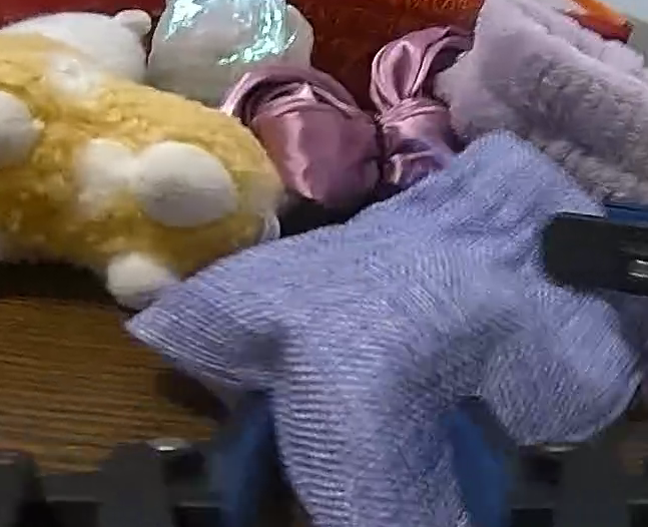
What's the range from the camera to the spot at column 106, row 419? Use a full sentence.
From where the picture was taken, the spot at column 106, row 419 is about 168 mm away.

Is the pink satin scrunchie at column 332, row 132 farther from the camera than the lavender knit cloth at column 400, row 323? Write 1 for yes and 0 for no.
1

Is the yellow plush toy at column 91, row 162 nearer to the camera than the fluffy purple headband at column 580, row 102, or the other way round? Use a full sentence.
The nearer to the camera, of the fluffy purple headband at column 580, row 102 and the yellow plush toy at column 91, row 162, is the yellow plush toy.

